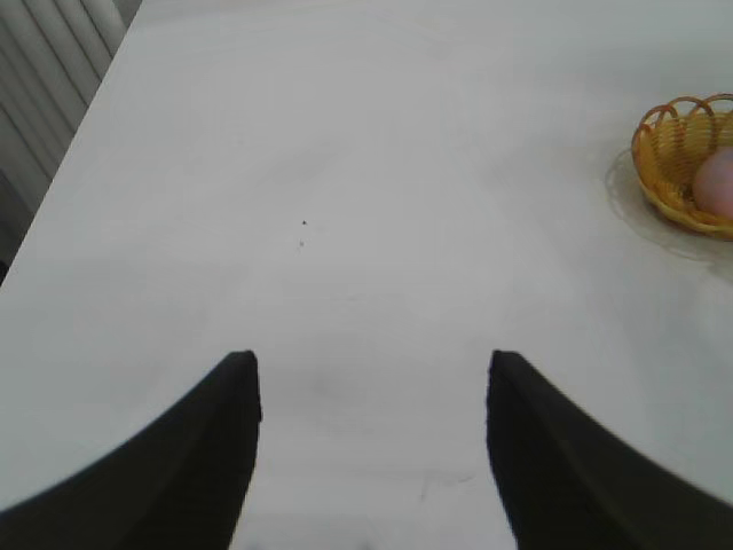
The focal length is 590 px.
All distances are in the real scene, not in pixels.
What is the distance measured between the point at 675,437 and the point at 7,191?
2.552ft

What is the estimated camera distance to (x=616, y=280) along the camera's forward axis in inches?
15.09

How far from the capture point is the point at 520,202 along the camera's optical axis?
42.2 cm

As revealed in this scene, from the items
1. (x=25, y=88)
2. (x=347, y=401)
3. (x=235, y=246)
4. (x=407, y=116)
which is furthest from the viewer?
(x=25, y=88)

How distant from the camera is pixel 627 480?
0.250 ft

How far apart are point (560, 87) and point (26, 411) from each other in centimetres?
44.7

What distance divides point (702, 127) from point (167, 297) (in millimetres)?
385

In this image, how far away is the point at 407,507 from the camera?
30.5 cm

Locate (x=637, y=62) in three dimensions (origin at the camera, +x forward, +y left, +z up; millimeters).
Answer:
(513, -227, 170)

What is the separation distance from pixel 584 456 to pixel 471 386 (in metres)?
0.265

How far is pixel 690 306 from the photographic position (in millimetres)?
372

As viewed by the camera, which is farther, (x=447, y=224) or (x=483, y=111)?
(x=483, y=111)

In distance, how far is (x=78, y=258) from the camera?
39.4 cm

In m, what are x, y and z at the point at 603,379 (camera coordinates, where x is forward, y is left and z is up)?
(0.344, -0.133, -0.069)

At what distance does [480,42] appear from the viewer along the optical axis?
53.0 centimetres

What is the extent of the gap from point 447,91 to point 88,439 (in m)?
0.362

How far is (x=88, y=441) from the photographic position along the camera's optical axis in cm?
32.4

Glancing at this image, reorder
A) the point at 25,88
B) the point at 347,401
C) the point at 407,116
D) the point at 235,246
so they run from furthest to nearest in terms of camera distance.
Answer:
the point at 25,88 > the point at 407,116 > the point at 235,246 > the point at 347,401

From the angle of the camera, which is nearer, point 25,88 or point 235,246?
point 235,246

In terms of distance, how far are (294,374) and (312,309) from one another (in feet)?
0.144

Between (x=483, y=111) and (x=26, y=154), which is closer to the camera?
(x=483, y=111)

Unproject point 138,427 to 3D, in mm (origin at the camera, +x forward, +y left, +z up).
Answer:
(328, 130, -93)

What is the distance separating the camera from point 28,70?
2.217 ft
